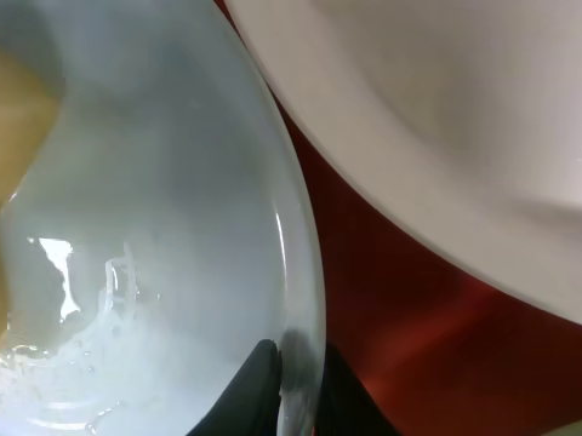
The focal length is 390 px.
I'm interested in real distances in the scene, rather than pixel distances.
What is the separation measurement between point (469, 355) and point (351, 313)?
0.088ft

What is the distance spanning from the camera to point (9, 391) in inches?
4.88

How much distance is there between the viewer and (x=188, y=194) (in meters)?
0.10

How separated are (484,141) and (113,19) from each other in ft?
0.29

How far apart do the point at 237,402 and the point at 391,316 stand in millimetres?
41

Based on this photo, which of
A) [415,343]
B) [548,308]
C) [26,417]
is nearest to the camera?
[548,308]

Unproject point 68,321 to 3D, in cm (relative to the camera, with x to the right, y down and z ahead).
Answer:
(-6.4, 3.0, 11.3)

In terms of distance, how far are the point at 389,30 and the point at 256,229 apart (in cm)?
5.1

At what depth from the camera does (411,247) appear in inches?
3.33

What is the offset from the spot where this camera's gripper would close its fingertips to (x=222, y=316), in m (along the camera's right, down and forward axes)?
(-0.018, -0.010, 0.003)

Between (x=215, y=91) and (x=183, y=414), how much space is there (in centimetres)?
8.5

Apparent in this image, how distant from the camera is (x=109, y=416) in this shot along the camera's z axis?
0.12 meters

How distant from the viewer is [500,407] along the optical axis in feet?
0.28

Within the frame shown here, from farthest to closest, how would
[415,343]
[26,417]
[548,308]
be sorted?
[26,417] → [415,343] → [548,308]

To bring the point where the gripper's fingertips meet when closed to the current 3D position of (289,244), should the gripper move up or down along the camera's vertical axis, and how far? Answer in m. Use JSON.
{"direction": "up", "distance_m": 0.029}

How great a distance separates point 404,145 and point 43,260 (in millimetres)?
103

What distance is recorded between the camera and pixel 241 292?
9.5 cm

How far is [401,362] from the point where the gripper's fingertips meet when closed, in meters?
0.03

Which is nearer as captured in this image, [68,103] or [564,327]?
[564,327]

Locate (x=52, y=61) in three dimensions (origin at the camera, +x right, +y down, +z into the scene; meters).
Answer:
(-0.062, -0.041, 0.101)

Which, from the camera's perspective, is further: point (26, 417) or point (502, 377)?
point (26, 417)

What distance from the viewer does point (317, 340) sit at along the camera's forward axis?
0.292ft

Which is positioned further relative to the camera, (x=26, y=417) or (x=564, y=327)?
(x=26, y=417)

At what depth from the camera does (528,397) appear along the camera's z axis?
8.1 cm

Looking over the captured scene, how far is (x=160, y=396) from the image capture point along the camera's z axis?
0.11m

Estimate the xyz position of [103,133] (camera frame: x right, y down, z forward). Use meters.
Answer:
(-0.048, -0.022, 0.101)

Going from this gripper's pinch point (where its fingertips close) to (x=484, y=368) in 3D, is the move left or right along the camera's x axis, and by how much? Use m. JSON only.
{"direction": "right", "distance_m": 0.041}
